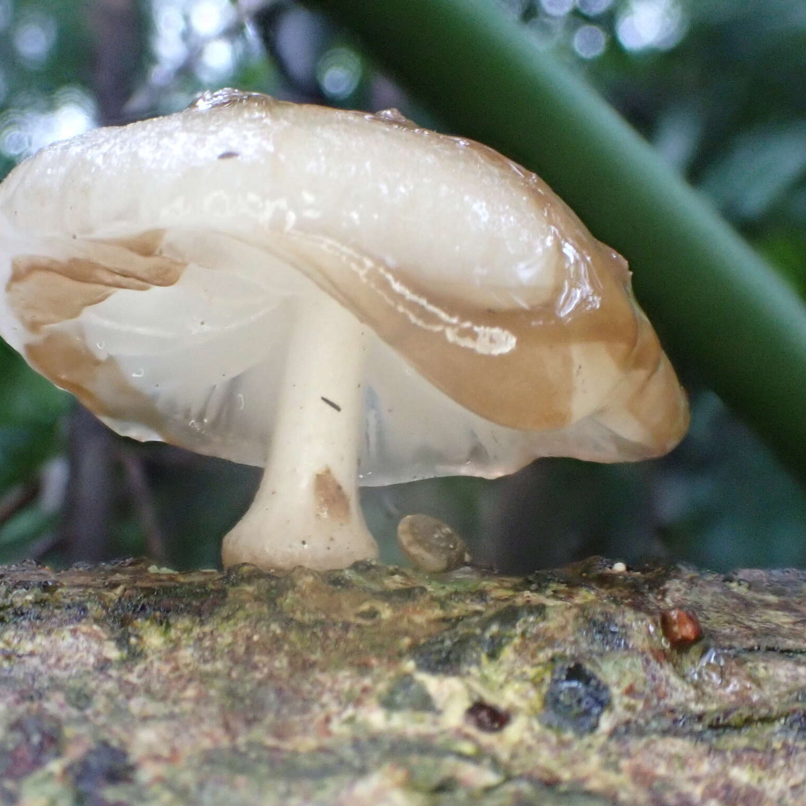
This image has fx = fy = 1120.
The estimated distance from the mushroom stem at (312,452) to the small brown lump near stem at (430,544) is 1.1 centimeters.
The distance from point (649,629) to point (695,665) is 0.3 centimeters.
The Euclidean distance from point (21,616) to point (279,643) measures 1.5 centimeters.
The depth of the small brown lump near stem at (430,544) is 7.6 centimeters.
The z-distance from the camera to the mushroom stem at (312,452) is 8.1 centimeters.
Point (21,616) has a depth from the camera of 6.5 centimeters.
